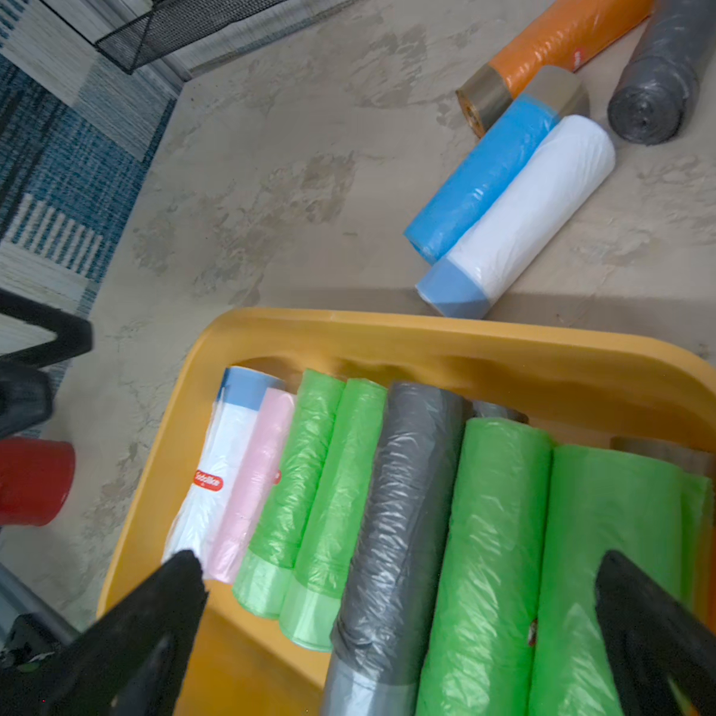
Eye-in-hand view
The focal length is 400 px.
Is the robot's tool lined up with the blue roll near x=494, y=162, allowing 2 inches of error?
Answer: No
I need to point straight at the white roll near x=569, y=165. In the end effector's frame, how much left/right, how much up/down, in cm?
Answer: 10.8 centimetres to the right, then 7.5 centimetres up
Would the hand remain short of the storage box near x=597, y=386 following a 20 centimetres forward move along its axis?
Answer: No
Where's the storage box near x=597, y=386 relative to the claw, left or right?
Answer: Right
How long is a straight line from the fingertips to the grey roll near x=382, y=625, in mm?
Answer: About 97 millimetres
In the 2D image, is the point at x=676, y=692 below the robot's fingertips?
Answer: Yes
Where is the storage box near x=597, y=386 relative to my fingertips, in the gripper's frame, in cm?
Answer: 10.7 centimetres to the right, then 2.3 centimetres down, then 12.5 centimetres forward
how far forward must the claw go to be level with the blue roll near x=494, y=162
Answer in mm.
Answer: About 246 millimetres
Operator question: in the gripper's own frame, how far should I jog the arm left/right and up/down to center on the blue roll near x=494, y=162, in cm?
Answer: 6.6 centimetres to the right, then 7.5 centimetres up
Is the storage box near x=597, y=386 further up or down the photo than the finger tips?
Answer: Up
